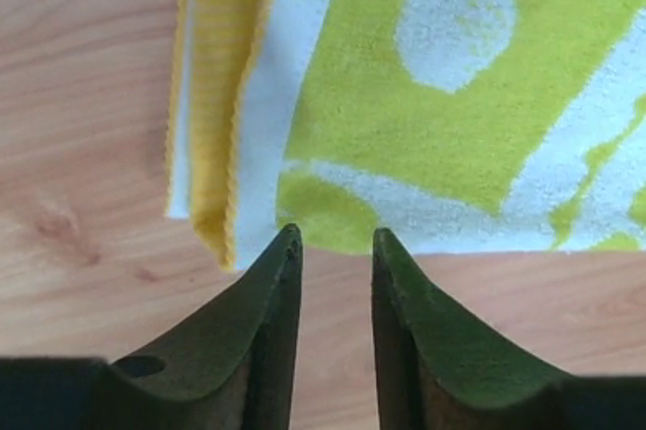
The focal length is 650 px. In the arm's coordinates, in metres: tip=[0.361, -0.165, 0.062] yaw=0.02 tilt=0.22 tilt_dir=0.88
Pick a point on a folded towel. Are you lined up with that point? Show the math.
Folded towel: pixel (546, 50)
Where the gripper would land: (317, 145)
Error right in the picture ≈ 0.060 m
Error up in the picture ≈ 0.024 m
Picture right, in the arm's axes = (cos(yaw), sin(yaw)) = (cos(0.02), sin(0.02)) = (1.000, 0.020)
Picture up, in the arm's axes = (-sin(yaw), cos(yaw)) = (-0.020, 1.000)
Move = error right × picture right + error up × picture up = 0.060 × (1.000, 0.020) + 0.024 × (-0.020, 1.000) = (0.060, 0.025) m
Goal = tip + move = (0.361, -0.165) + (0.060, 0.025) = (0.421, -0.140) m
Distance to move = √(0.060² + 0.025²) = 0.065 m
Lined up (within 0.02 m)? 0.065 ≥ 0.02, so no
